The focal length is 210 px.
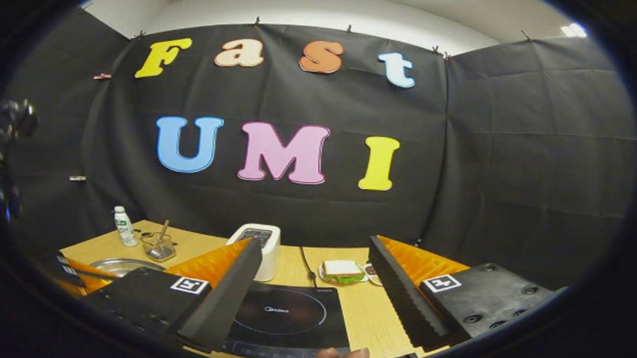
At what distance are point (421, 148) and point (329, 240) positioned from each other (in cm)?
63.2

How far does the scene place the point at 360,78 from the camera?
79.4cm

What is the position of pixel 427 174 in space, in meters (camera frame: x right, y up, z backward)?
(0.523, 0.016, -0.884)

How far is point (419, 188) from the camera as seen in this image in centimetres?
89.0

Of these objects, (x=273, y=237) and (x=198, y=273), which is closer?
(x=198, y=273)

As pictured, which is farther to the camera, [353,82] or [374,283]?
[353,82]

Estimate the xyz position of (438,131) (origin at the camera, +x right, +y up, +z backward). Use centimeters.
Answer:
(59.3, 25.3, -85.7)

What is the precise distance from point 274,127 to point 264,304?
28.19 inches

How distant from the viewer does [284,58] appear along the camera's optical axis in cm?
75.6

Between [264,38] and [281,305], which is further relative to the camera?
[264,38]

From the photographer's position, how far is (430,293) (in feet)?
0.202

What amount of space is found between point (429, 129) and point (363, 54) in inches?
20.10

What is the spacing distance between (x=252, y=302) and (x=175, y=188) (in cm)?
73.5

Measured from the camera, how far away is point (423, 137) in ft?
2.799

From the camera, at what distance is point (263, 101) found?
2.573 ft

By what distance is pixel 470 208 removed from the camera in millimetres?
711

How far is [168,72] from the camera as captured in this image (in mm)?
656

